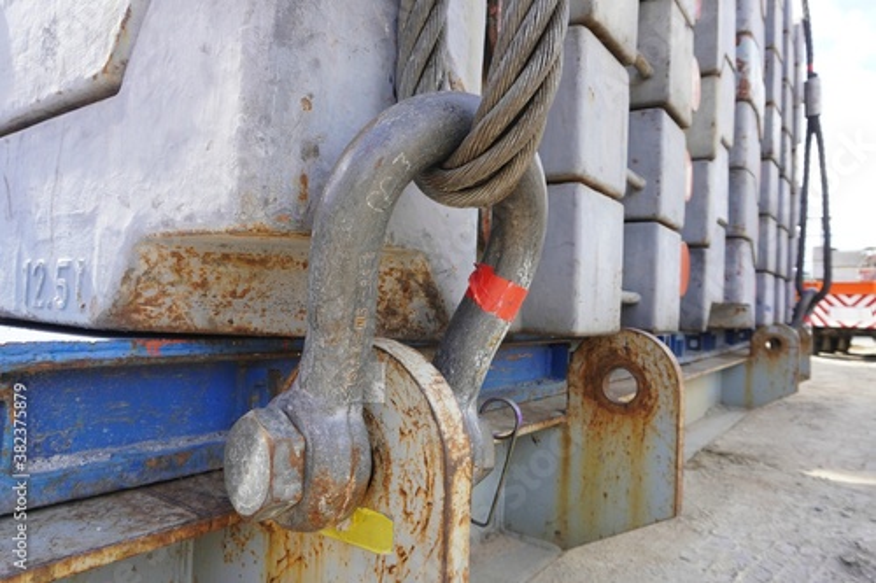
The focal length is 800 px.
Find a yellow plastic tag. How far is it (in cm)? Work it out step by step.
Position in the image: (365, 531)
Edge pixels: (319, 531), (391, 534)
Apparent size = sqrt((391 - 319)^2 + (534 - 531)^2) = 72 px
Physical size: about 6.5 cm
Depth = focal length * physical size / apparent size = 800 * 6.5 / 72 = 72.2 cm
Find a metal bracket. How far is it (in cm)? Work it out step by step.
Position in the image: (395, 489)
Edge pixels: (344, 580), (451, 389)
Apparent size = sqrt((451 - 344)^2 + (580 - 389)^2) = 219 px
Physical size: about 19.2 cm
Depth = focal length * physical size / apparent size = 800 * 19.2 / 219 = 70.1 cm
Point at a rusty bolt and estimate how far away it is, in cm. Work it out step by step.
Position in the image: (263, 464)
Edge pixels: (261, 519), (268, 407)
Apparent size = sqrt((268 - 261)^2 + (519 - 407)^2) = 112 px
Physical size: about 9.3 cm
Depth = focal length * physical size / apparent size = 800 * 9.3 / 112 = 66.4 cm
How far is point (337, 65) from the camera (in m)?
0.826
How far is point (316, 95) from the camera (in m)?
0.807
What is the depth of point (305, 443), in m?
0.677
